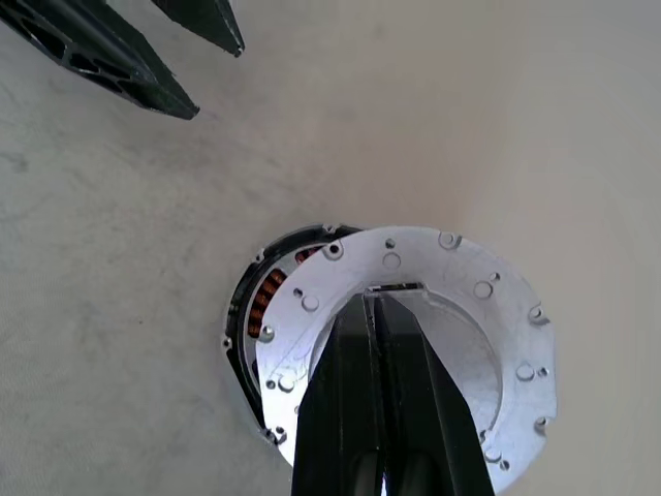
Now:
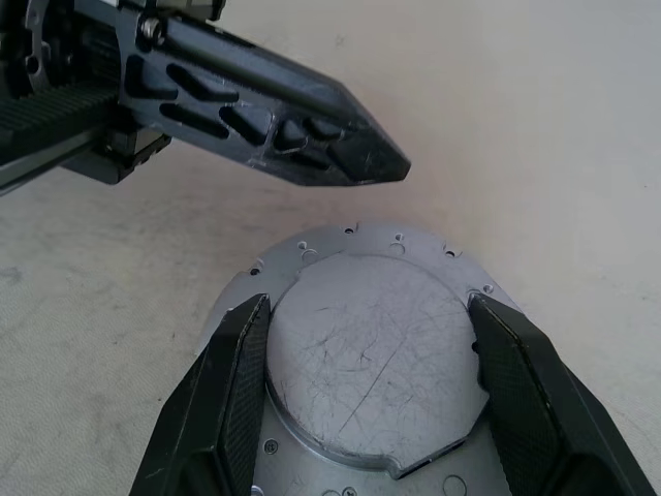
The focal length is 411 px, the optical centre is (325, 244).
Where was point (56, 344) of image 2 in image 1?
[55, 243]
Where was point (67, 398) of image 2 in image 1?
[59, 292]
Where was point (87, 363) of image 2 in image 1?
[79, 268]
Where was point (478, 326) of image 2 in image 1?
on the gripper
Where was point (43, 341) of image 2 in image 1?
[44, 237]
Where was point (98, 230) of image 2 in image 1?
[107, 150]
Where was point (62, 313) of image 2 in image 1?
[63, 217]
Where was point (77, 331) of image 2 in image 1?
[75, 237]
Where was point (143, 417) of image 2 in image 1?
[117, 325]
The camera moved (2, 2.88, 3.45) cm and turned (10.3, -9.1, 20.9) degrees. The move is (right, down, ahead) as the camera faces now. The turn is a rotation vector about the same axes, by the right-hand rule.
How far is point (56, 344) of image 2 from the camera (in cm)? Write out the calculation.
Match in image 1: (55, 243)
Lens distortion: small
Corrected for the turn = (55, 243) rotated by (-10.3, 9.1, -20.9) degrees = (161, 394)
Parallax in x = 161 − 56 = 105 px
Pixels from centre = 161 − 325 = -164 px
Depth = (focal length × move right − pixels from centre × move ahead) ÷ parallax = (411 × 2 − (-164) × 3.45) ÷ 105 = (822 − (-565.8)) ÷ 105 = 1387.8 ÷ 105 = 13.2 cm
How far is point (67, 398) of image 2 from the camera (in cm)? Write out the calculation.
Match in image 1: (59, 292)
Lens distortion: small
Corrected for the turn = (59, 292) rotated by (-10.3, 9.1, -20.9) degrees = (176, 440)
Parallax in x = 176 − 67 = 109 px
Pixels from centre = 176 − 325 = -149 px
Depth = (focal length × move right − pixels from centre × move ahead) ÷ parallax = (411 × 2 − (-149) × 3.45) ÷ 109 = (822 − (-514.05)) ÷ 109 = 1336.05 ÷ 109 = 12.3 cm
